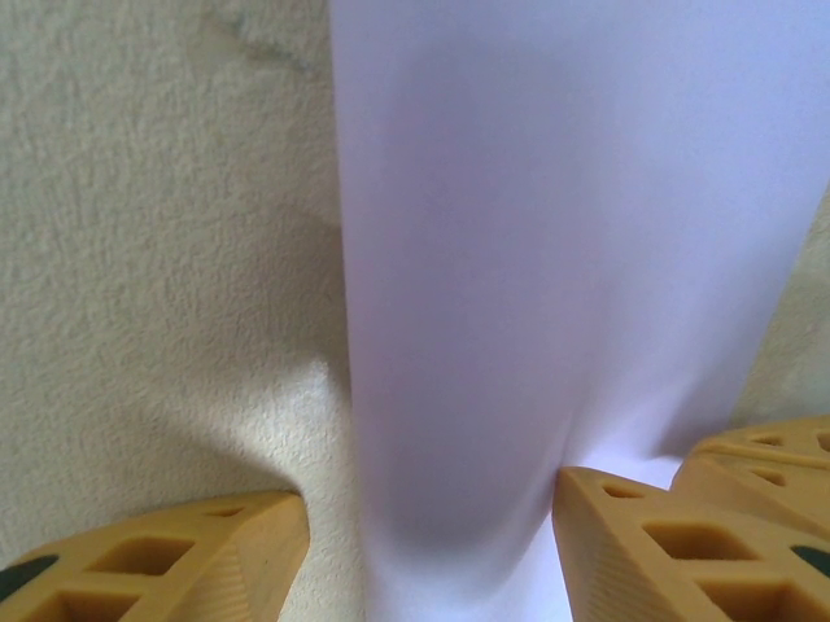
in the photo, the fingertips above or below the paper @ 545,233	below
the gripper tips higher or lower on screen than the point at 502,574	higher
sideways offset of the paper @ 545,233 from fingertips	0.7 inches right
